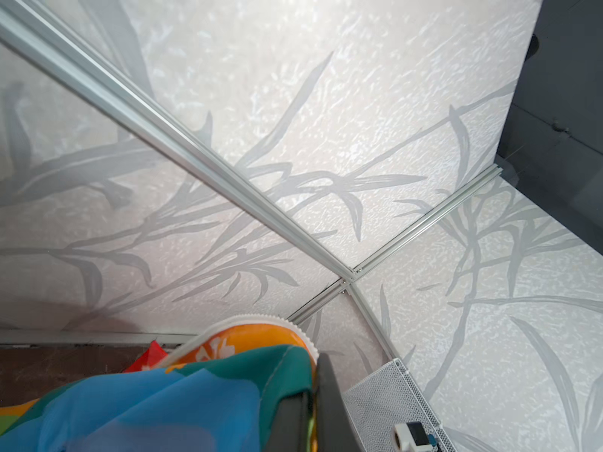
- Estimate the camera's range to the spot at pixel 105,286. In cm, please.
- ~43.3 centimetres
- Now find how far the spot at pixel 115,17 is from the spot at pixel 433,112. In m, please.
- ~0.505 metres
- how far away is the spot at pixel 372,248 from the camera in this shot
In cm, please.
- ~83.4 centimetres
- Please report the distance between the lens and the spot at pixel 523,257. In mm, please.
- ~698 millimetres
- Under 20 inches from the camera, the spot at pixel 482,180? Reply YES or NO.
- NO
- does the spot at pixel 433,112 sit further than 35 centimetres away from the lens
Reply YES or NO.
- YES
